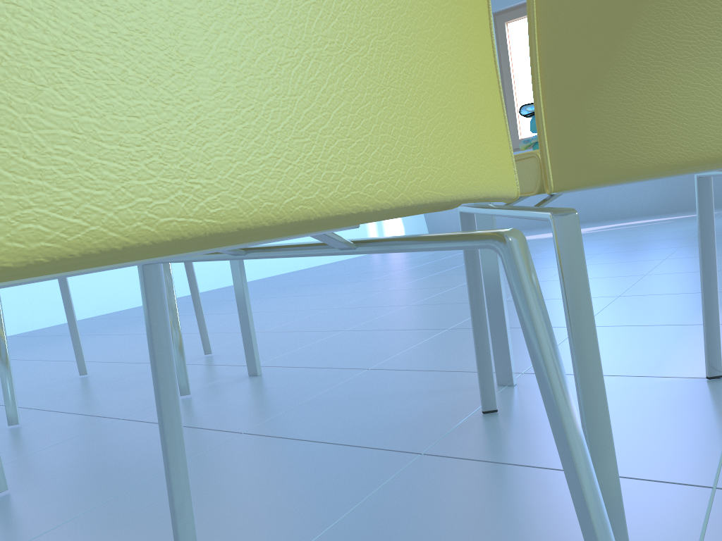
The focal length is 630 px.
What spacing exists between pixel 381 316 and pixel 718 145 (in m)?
1.57

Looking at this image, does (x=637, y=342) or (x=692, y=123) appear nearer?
(x=692, y=123)

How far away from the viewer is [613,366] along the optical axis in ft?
3.72

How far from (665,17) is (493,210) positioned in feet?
0.91

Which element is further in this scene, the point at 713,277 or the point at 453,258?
the point at 453,258

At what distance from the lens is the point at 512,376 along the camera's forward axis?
3.61ft

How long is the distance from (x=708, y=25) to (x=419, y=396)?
0.76 meters

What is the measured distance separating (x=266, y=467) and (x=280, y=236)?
72cm

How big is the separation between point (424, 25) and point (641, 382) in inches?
36.2

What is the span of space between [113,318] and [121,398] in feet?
6.36

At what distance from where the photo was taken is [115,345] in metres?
2.29

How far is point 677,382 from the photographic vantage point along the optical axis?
1.00m

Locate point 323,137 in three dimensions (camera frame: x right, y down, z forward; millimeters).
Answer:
(-12, -43, 200)

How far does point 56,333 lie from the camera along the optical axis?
9.69 feet

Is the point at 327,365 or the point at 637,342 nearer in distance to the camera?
the point at 637,342

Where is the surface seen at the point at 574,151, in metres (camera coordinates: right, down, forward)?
(0.19, -0.10, 0.54)

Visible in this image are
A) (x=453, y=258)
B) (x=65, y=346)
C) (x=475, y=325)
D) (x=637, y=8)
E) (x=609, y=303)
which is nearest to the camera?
(x=637, y=8)

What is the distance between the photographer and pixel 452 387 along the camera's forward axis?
1.15 meters

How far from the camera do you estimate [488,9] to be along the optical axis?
0.36m

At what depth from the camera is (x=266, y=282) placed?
414 centimetres

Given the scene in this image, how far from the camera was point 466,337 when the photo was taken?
5.09 feet

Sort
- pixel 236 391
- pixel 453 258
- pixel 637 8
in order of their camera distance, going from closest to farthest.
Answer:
pixel 637 8, pixel 236 391, pixel 453 258

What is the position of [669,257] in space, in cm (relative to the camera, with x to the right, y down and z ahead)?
(122, -5, 246)
